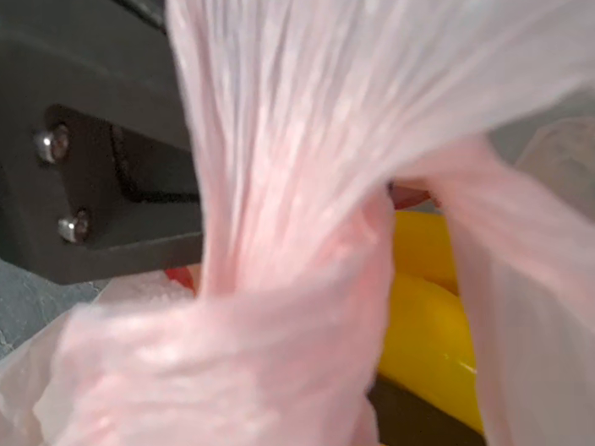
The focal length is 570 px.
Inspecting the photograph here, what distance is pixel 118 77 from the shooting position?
0.092 metres

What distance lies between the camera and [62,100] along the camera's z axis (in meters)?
0.095

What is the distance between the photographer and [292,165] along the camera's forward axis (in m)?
0.065

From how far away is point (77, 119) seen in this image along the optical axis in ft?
0.341

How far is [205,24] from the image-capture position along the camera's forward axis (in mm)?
72

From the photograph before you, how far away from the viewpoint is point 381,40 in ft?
0.208

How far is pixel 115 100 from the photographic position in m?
0.094

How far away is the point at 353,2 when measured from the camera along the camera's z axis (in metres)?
0.065
